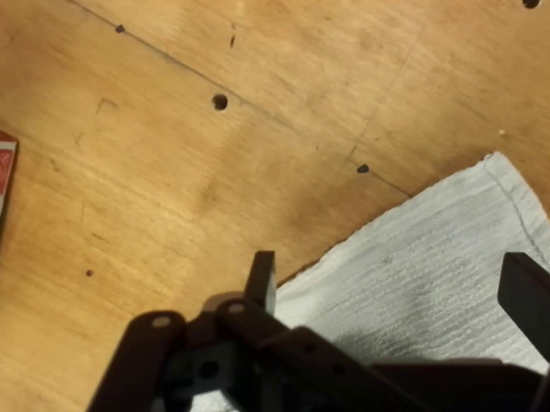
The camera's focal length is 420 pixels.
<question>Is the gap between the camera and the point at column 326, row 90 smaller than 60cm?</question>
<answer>yes</answer>
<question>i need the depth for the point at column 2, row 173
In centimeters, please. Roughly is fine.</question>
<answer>26</answer>
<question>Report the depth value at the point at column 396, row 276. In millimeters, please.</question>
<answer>240</answer>
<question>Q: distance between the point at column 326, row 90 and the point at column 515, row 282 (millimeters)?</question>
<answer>141</answer>
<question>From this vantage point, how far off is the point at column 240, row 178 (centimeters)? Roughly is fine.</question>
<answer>25</answer>
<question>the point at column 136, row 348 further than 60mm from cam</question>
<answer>yes</answer>
